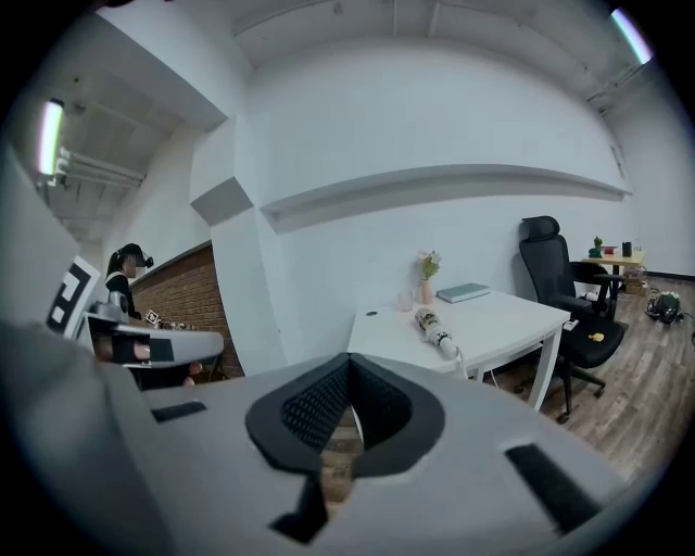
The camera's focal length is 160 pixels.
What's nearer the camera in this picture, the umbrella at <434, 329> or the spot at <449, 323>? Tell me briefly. The umbrella at <434, 329> is closer to the camera.
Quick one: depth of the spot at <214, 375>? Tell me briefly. The spot at <214, 375> sits about 938 mm away.
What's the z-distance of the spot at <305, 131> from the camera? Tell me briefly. Approximately 812 mm.
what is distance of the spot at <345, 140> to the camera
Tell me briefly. That's 790 mm.
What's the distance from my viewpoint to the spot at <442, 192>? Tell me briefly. Estimated at 891 mm.
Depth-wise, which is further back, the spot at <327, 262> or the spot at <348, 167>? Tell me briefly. The spot at <327, 262> is further away.
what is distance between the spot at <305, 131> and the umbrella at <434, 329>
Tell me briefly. Roughly 1237 mm.
